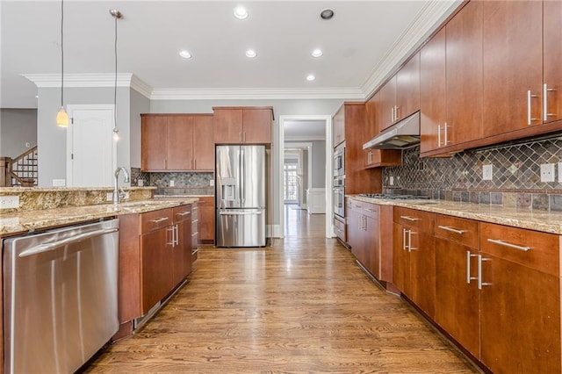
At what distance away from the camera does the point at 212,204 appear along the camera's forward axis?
457cm

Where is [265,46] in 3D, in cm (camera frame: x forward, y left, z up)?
(342, 20, 183)

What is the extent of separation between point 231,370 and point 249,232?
114 inches

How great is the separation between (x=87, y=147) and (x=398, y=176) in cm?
505

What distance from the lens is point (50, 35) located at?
322cm

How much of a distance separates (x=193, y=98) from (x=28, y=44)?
7.56ft

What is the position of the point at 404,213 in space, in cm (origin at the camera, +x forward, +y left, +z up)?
(226, -106, -23)

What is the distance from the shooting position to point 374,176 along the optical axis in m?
4.19

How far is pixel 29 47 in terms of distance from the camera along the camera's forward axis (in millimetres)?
3518

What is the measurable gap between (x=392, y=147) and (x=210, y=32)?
269 cm

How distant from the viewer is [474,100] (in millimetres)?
1794

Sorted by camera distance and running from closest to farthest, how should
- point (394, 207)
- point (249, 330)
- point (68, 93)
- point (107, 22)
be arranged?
point (249, 330), point (394, 207), point (107, 22), point (68, 93)

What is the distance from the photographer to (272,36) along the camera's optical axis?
3.20 m

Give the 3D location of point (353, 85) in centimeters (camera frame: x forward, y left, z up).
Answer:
(483, -133, 187)

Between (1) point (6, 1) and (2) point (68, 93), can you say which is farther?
(2) point (68, 93)

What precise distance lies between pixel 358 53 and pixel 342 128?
1085 mm

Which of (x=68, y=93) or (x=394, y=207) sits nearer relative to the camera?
(x=394, y=207)

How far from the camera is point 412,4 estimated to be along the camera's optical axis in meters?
2.65

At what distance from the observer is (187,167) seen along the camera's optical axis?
4832mm

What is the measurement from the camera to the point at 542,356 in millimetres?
1049

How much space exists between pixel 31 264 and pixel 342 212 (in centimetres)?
380

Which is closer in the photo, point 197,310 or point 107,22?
point 197,310

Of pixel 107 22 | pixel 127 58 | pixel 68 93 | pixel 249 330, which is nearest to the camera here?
pixel 249 330
